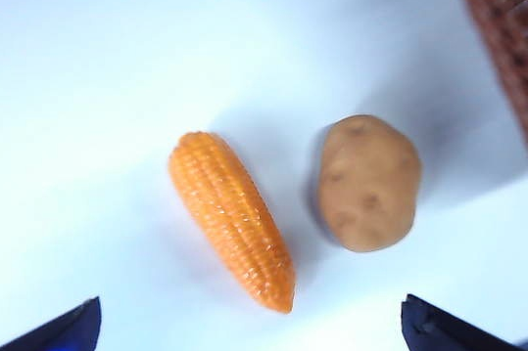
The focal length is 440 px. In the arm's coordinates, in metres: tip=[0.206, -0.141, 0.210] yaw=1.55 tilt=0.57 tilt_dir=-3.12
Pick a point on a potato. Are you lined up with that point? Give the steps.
Potato: at (370, 167)
Spot straight below the gripper: (262, 315)
Error right in the image: about 0.068 m
Error up in the image: about 0.086 m
Image right, in the arm's axes = (cos(yaw), sin(yaw)) = (cos(1.55), sin(1.55)) = (0.021, 1.000)
Image up, in the arm's axes = (-sin(yaw), cos(yaw)) = (-1.000, 0.021)
Move = error right * image right + error up * image up = 0.068 * (0.021, 1.000) + 0.086 * (-1.000, 0.021) = (-0.085, 0.070) m
Target = tip + move = (0.206, -0.141) + (-0.085, 0.070) = (0.121, -0.071) m
Length of the move = sqrt((-0.085)^2 + 0.070^2) = 0.110 m
Lined up (within 0.02 m)? 0.110 >= 0.02, so no
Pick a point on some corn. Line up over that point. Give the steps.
Corn: at (216, 189)
Spot straight below the gripper: (262, 315)
Error right in the image: about -0.027 m
Error up in the image: about 0.077 m
Image right, in the arm's axes = (cos(yaw), sin(yaw)) = (cos(1.55), sin(1.55)) = (0.021, 1.000)
Image up, in the arm's axes = (-sin(yaw), cos(yaw)) = (-1.000, 0.021)
Move = error right * image right + error up * image up = -0.027 * (0.021, 1.000) + 0.077 * (-1.000, 0.021) = (-0.078, -0.025) m
Target = tip + move = (0.206, -0.141) + (-0.078, -0.025) = (0.128, -0.166) m
Length of the move = sqrt((-0.078)^2 + (-0.025)^2) = 0.082 m
Lined up before moving (within 0.02 m)? 0.082 >= 0.02, so no
